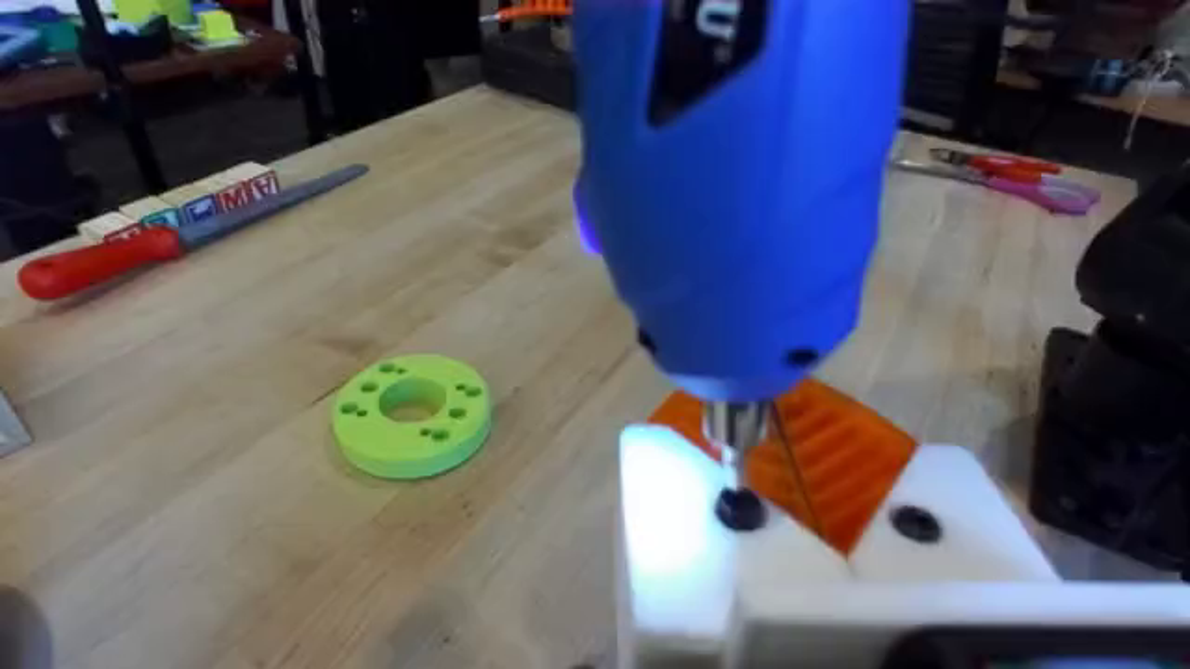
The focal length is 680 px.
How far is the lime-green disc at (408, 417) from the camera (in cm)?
37.5
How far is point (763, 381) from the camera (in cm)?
13.6
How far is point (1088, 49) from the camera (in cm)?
157.6
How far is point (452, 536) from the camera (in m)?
0.339
